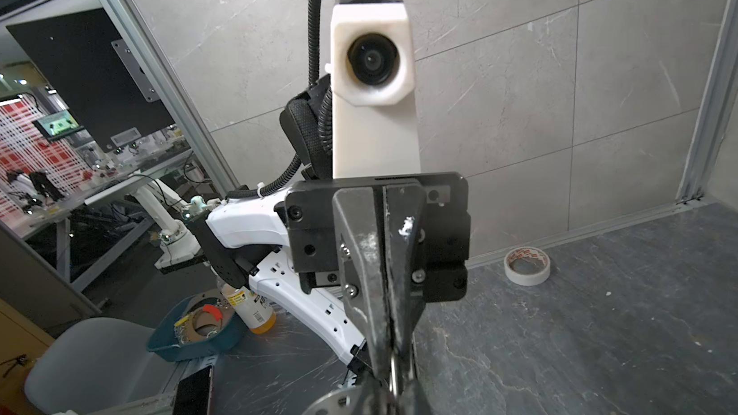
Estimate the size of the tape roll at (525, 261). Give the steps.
Physical span ≈ 9.2 cm
Edges: (527, 246), (527, 286)
Span in the image = 286 − 246 = 40 px
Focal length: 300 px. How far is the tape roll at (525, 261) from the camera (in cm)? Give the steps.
Distance from the camera = focal length × physical span / span in the image = 300 × 9.2 / 40 = 69.0 cm
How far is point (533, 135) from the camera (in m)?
0.654
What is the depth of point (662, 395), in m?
0.422
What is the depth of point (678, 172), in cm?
71.9
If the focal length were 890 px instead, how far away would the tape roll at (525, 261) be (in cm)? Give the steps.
Distance from the camera = focal length × physical span / span in the image = 890 × 9.2 / 40 = 204.7 cm
